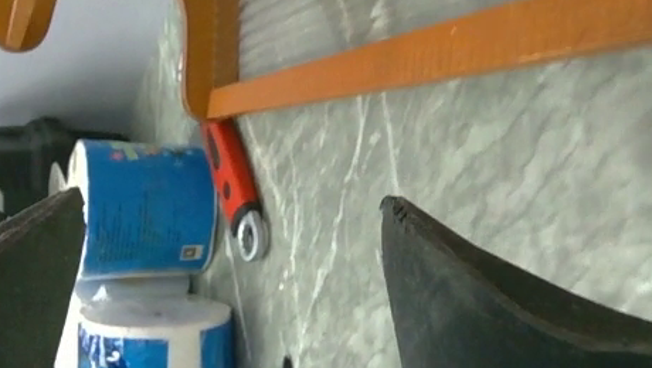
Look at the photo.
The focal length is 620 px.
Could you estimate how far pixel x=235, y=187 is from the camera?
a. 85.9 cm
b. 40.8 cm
b.

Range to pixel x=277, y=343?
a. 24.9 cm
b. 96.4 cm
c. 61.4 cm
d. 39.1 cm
d.

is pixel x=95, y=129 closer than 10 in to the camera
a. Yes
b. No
b.

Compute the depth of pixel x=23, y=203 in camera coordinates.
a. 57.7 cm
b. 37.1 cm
a.

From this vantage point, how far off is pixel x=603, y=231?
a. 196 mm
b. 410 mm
a.

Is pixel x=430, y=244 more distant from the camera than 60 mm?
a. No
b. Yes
b.

